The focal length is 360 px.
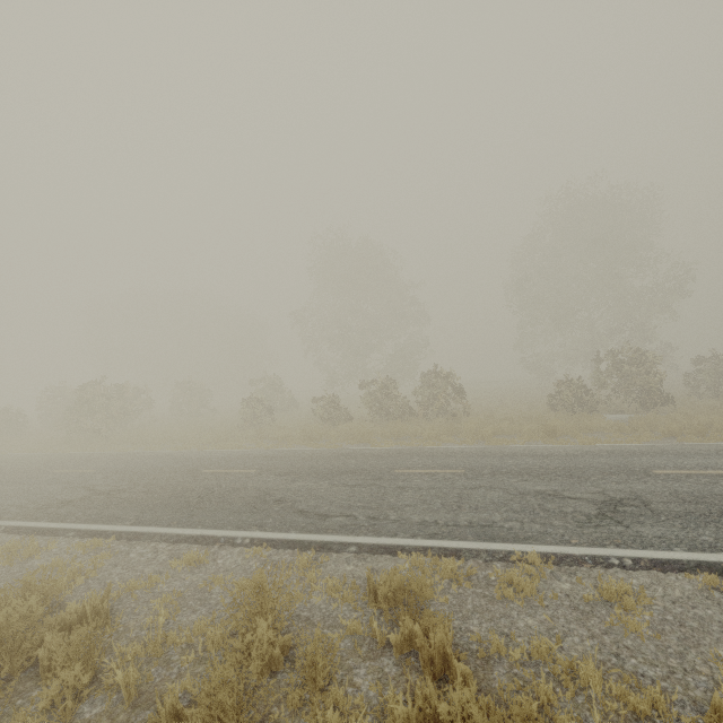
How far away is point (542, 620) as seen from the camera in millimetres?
4062

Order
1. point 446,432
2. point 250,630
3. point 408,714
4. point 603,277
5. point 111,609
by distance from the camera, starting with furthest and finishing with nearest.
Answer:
point 603,277
point 446,432
point 111,609
point 250,630
point 408,714

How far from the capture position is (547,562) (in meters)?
5.12

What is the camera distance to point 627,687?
125 inches

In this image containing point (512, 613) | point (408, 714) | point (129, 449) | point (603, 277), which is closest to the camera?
point (408, 714)

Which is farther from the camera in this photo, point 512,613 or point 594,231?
point 594,231

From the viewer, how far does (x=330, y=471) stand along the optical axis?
9.88 m

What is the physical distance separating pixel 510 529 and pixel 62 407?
32350mm

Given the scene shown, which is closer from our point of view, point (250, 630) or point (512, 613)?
point (250, 630)

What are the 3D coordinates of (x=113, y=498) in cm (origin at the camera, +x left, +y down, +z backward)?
(609, 337, -888)

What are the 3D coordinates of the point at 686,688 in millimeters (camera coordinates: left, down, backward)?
(-2811, 2831, -3129)

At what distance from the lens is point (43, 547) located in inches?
261

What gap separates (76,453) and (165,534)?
13091 mm

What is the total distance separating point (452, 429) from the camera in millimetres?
15266

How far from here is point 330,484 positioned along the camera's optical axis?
8789 millimetres

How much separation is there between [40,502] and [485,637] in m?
10.7

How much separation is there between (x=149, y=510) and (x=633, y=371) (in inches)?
859

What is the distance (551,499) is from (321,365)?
34.5 m

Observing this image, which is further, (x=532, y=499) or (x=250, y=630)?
(x=532, y=499)
